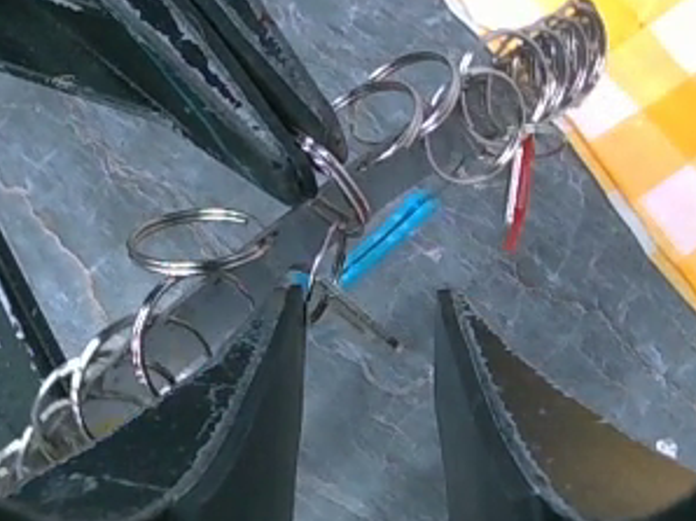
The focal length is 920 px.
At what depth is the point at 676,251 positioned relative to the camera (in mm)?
306

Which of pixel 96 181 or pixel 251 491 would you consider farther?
pixel 96 181

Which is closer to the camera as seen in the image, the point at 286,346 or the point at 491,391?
the point at 491,391

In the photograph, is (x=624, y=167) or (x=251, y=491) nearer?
(x=251, y=491)

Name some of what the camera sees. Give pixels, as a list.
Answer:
- small blue-tagged key [386, 241]
- small red-tagged key [519, 188]
- thin silvery wire keyring [550, 57]

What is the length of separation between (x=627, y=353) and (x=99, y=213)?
0.189 m

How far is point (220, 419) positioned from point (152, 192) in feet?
0.801

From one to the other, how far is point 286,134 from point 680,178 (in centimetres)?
22.2

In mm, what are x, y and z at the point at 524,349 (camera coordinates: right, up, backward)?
(59, -29, -306)

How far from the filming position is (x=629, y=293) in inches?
12.17

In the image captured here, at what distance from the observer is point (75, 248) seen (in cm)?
32.4

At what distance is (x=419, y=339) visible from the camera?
1.012 feet

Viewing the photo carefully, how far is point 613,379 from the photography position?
0.987 ft

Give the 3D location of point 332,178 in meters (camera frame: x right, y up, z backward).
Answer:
(-0.002, 0.012, -0.138)

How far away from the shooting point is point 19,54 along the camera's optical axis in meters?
0.155

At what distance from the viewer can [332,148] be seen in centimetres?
13.4

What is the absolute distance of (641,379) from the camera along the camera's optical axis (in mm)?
300

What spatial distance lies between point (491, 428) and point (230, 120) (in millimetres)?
59
